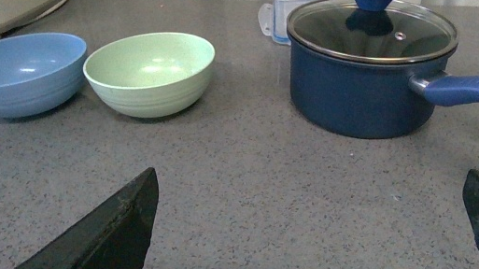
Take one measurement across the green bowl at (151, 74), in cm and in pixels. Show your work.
True span ≈ 12.1 cm
Edge pixels: (85, 75), (211, 75)
Span in pixels = 211 - 85 = 126 px
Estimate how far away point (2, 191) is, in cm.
29.9
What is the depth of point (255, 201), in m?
0.288
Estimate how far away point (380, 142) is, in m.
0.350
